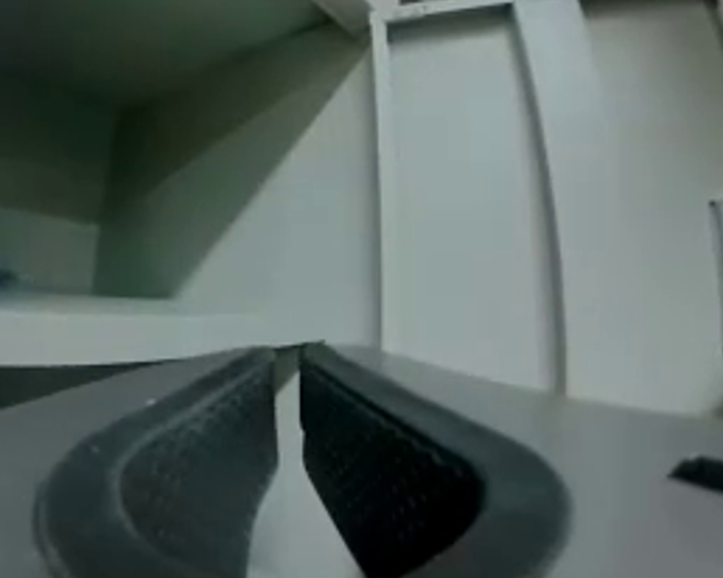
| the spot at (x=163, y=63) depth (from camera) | 0.33 metres |
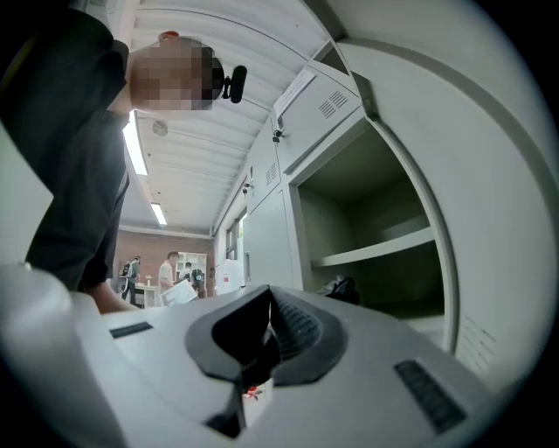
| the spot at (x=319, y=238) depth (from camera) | 0.39 metres |
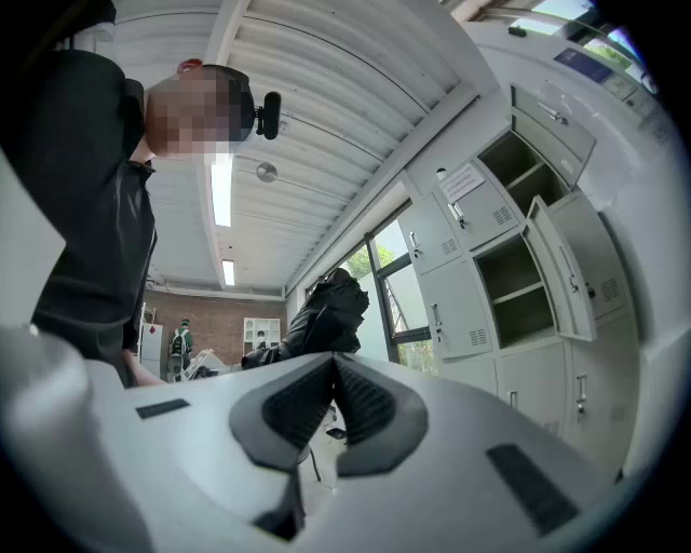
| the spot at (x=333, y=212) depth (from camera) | 2.45 metres |
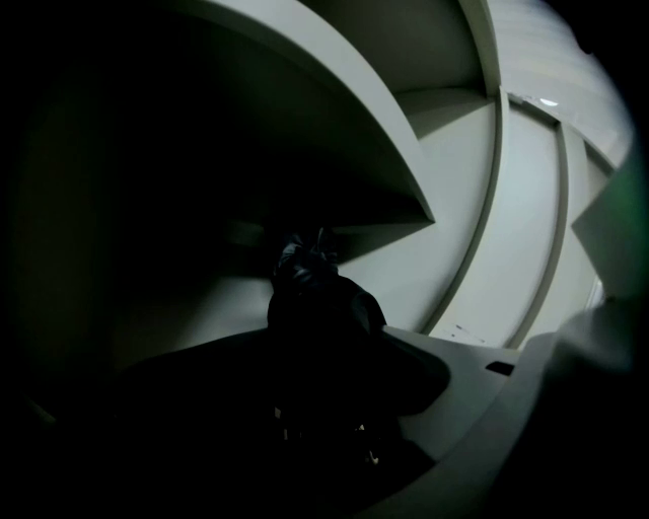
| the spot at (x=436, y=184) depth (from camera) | 0.15 metres |
